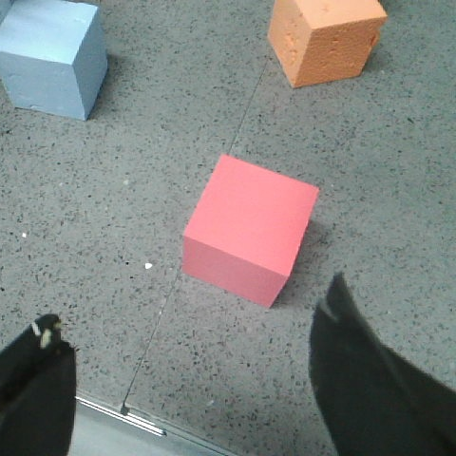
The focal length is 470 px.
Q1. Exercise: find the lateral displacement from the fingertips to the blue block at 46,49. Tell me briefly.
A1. 0.096 m to the left to line up with the blue block at 46,49.

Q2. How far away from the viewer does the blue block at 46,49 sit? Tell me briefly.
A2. Around 0.323 m.

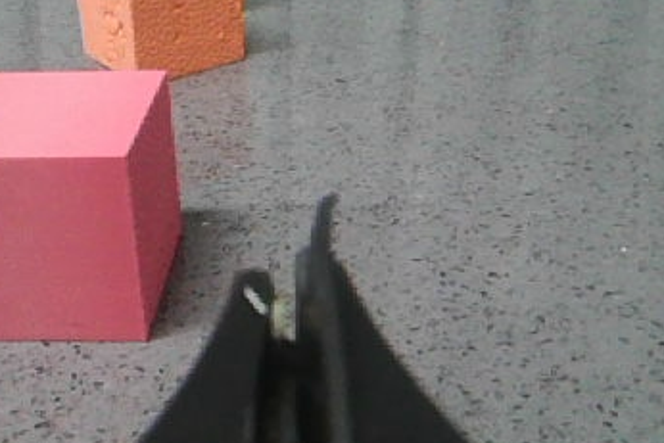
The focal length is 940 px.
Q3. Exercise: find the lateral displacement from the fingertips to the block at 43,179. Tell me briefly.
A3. 0.065 m to the left to line up with the block at 43,179.

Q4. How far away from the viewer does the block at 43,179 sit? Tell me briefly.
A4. Around 0.250 m.

